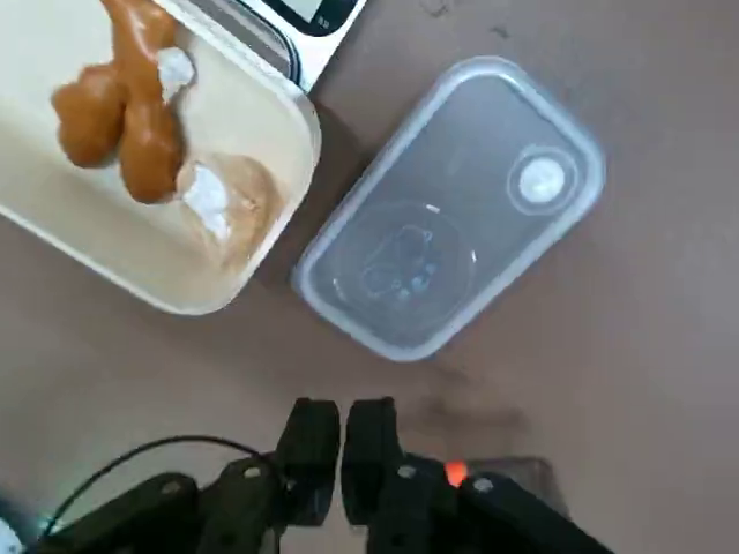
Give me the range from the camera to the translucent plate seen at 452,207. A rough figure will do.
The range from the camera to the translucent plate seen at 452,207 is 0.27 m.
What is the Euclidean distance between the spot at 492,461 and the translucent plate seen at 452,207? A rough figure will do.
Between the spot at 492,461 and the translucent plate seen at 452,207, the distance is 0.21 m.
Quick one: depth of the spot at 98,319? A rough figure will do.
In this image, the depth of the spot at 98,319 is roughly 0.34 m.
